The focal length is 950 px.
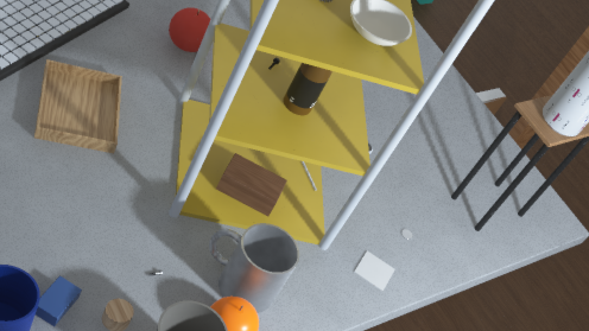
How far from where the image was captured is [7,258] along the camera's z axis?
1240 mm

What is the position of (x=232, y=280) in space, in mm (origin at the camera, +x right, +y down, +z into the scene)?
(-85, 157, 1296)

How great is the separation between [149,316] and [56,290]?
12.7 centimetres

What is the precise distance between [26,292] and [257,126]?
1.233ft

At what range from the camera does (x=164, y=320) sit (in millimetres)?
1184

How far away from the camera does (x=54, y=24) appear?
1.527m

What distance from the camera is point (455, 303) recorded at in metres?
2.693

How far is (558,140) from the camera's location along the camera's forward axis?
1.450 m

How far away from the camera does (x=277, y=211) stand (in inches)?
57.28

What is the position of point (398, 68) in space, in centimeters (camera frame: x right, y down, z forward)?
(13.5, -12.6, 122.9)

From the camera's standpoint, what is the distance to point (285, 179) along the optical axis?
4.765 ft

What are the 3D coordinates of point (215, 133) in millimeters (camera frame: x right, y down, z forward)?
(-104, -42, 1258)

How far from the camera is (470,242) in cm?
158.2

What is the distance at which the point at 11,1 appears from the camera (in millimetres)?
1525
